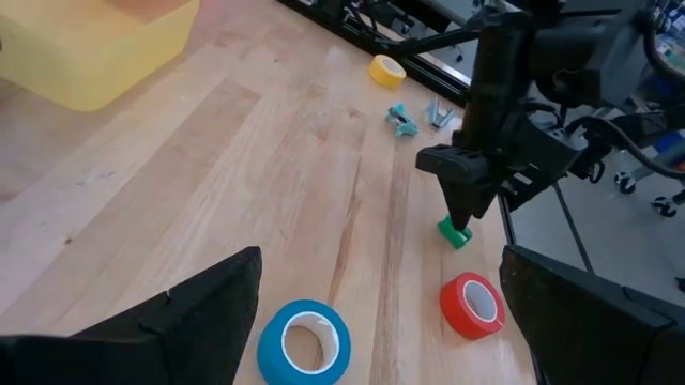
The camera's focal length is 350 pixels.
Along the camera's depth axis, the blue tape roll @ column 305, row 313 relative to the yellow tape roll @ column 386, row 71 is closer.
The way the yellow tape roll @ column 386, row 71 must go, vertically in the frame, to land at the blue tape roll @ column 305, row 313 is down.
